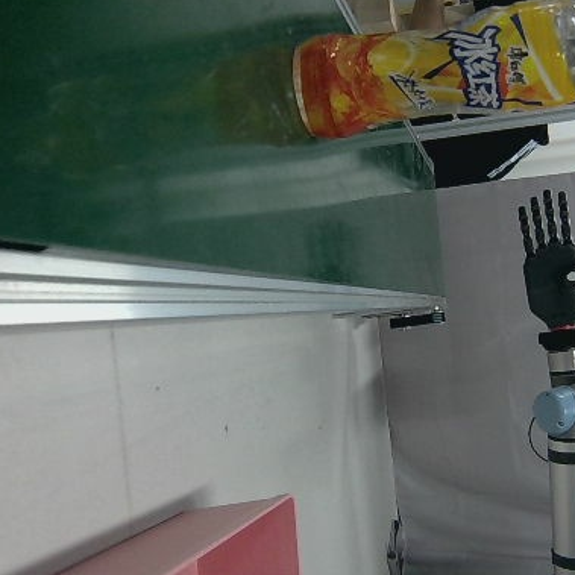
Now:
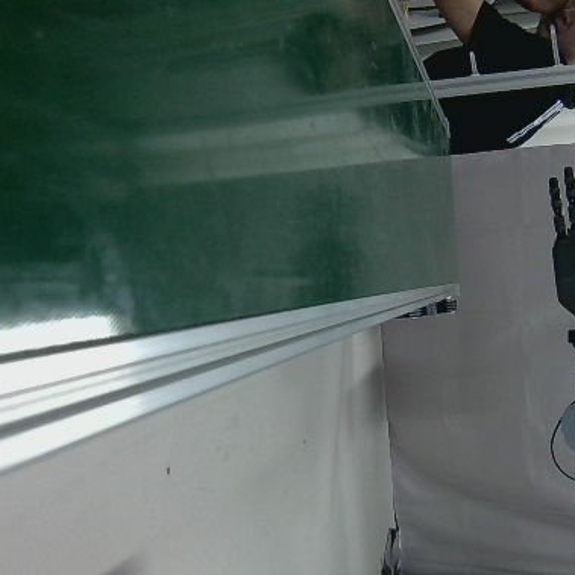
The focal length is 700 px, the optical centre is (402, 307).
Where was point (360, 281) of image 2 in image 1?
[366, 275]
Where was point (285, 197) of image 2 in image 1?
[325, 218]
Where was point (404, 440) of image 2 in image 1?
[403, 441]
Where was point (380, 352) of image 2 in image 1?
[380, 364]
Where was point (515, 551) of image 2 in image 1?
[505, 537]
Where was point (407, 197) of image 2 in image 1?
[397, 223]
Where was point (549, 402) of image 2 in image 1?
[530, 402]
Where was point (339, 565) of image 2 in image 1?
[350, 537]
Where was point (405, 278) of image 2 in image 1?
[398, 282]
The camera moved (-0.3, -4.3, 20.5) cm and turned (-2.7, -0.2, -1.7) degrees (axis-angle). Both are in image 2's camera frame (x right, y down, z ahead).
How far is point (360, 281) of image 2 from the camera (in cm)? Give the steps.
In image 1: (366, 275)
Lens distortion: small
Corrected for the turn = (366, 275) rotated by (2.7, 0.2, 1.7) degrees = (370, 241)
Parallax in y = 241 − 281 = -40 px
Pixels from centre = 241 − 307 = -66 px
Depth = (focal length × move down − pixels from centre × move ahead) ÷ parallax = (700 × (-4.3) − (-66) × 20.5) ÷ (-40) = (-3010 − (-1353)) ÷ (-40) = -1657 ÷ (-40) = 41.4 cm
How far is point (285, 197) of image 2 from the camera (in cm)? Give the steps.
In image 1: (325, 218)
Lens distortion: small
Corrected for the turn = (325, 218) rotated by (2.7, 0.2, 1.7) degrees = (330, 182)
Parallax in x = 330 − 285 = 45 px
Pixels from centre = 330 − 402 = -72 px
Depth = (focal length × move right − pixels from centre × move ahead) ÷ parallax = (700 × (-0.3) − (-72) × 20.5) ÷ 45 = (-210 − (-1476)) ÷ 45 = 1266 ÷ 45 = 28.1 cm
